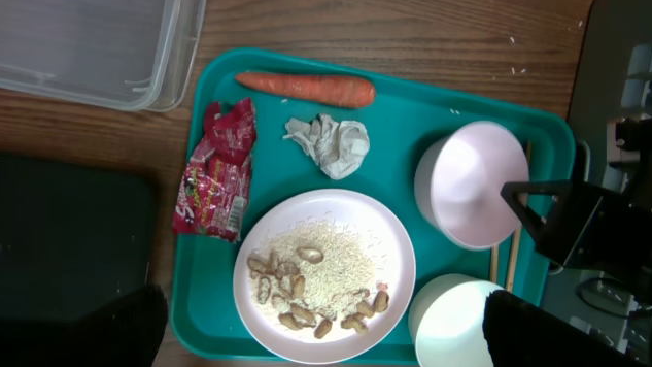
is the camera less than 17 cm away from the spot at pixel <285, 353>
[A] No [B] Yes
[A] No
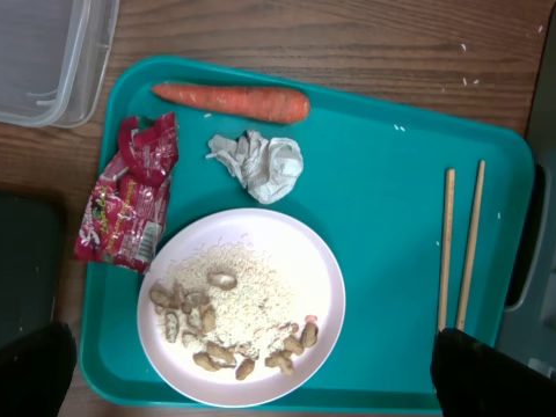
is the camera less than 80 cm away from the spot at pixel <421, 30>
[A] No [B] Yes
[B] Yes
